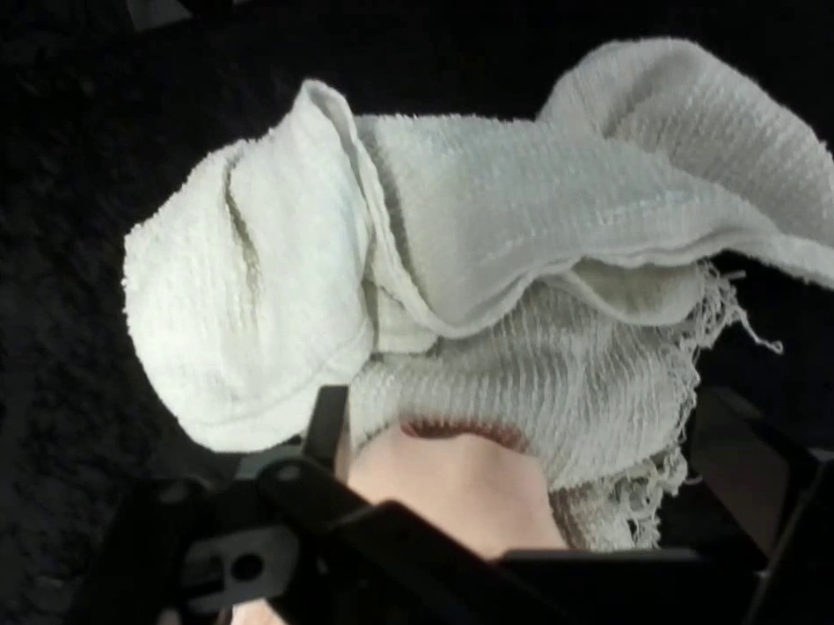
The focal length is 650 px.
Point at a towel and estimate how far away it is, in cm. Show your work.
Location: (449, 262)
Endpoints: (298, 93), (678, 449)
Size in pixels = sqrt((678 - 298)**2 + (449 - 93)**2) = 521 px
Real size ~ 19.3 cm
Depth = focal length * real size / size in pixels = 650 * 19.3 / 521 = 24.1 cm
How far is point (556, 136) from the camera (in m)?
0.239
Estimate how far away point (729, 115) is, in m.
0.227
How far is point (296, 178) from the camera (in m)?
0.220
